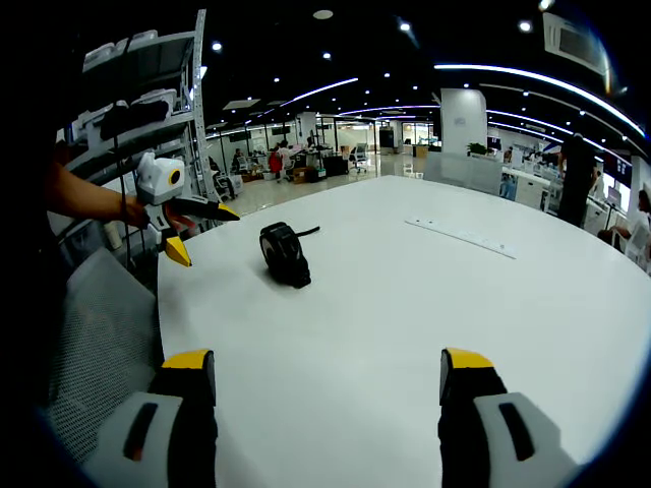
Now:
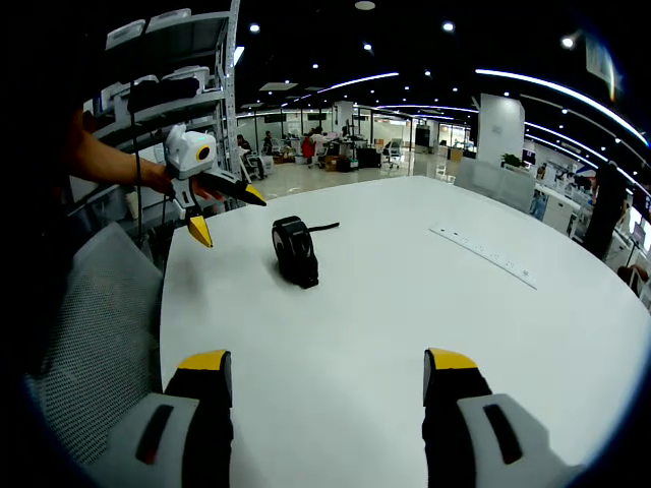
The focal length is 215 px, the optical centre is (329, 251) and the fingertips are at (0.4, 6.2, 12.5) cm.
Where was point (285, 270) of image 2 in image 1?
[277, 274]
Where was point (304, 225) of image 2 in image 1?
[290, 228]
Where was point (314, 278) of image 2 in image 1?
[307, 277]
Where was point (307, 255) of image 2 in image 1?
[297, 257]
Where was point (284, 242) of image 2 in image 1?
[274, 246]
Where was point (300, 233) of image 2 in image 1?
[288, 236]
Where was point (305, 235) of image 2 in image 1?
[293, 237]
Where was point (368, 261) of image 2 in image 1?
[354, 257]
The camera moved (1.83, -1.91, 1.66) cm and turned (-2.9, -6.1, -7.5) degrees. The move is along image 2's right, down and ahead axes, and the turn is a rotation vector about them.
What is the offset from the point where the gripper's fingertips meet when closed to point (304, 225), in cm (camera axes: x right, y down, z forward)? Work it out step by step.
In image 1: (290, 228)
Lens distortion: small
With the camera's turn undone = (290, 228) rotated by (2.9, 6.1, 7.5) degrees = (317, 214)
Shift in x = 317 - 304 = 13 px
Pixels from centre = 317 - 329 = -12 px
Depth = (focal length * move right - pixels from centre * move ahead) / shift = (215 * 1.83 - (-12) * 1.66) / 13 = (393.45 - (-19.92)) / 13 = 413.37 / 13 = 31.8 cm
Right of the camera = (x - centre x) * depth / focal length = (304 - 329) * 31.8 / 215 = -3.7 cm
Down from the camera = (y - centre y) * depth / focal length = (225 - 251) * 31.8 / 215 = -3.8 cm
Offset = (right, down, depth) - fingertips = (-3.7, -3.8, 31.8) - (0.4, 6.2, 12.5) = (-4.1, -10.0, 19.3) cm
Between the fingers? no
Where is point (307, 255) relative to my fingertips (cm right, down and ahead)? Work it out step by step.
In image 1: (297, 257)
Lens distortion: small
With the camera's turn undone = (297, 257) rotated by (2.9, 6.1, 7.5) degrees = (320, 243)
Shift in x = 320 - 307 = 13 px
Pixels from centre = 320 - 329 = -9 px
Depth = (focal length * move right - pixels from centre * move ahead) / shift = (215 * 1.83 - (-9) * 1.66) / 13 = (393.45 - (-14.94)) / 13 = 408.39 / 13 = 31.4 cm
Right of the camera = (x - centre x) * depth / focal length = (307 - 329) * 31.4 / 215 = -3.2 cm
Down from the camera = (y - centre y) * depth / focal length = (255 - 251) * 31.4 / 215 = 0.6 cm
Offset = (right, down, depth) - fingertips = (-3.2, 0.6, 31.4) - (0.4, 6.2, 12.5) = (-3.6, -5.6, 18.9) cm
Between the fingers? no
